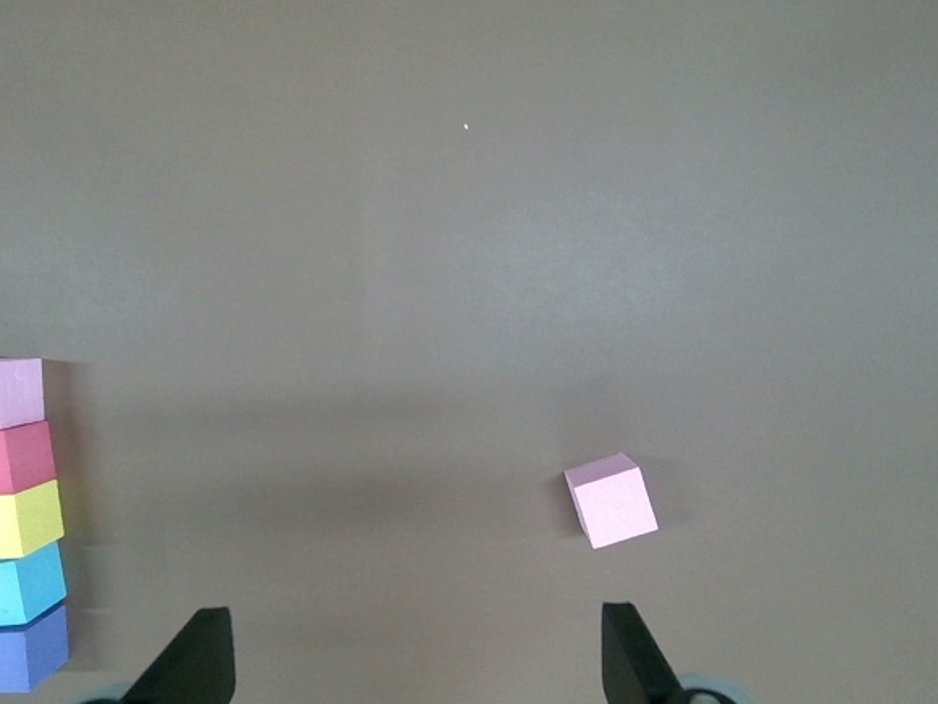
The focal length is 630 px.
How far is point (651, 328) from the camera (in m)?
0.596
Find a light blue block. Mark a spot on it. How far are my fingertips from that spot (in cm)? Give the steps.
Where the fingertips would meet: pixel (418, 615), depth ~ 16.4 cm
Light blue block: pixel (0, 591), depth ~ 57.3 cm
Forward = object depth - fingertip depth = 57.3 - 16.4 = 40.9 cm
Right of the fingertips ~ -41.4 cm
Down from the fingertips ~ 12.9 cm
Total distance = sqrt(forward**2 + right**2 + down**2) = sqrt(40.9**2 + (-41.4)**2 + 12.9**2) = 59.6 cm
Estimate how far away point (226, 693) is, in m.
0.156
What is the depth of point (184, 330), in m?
0.608
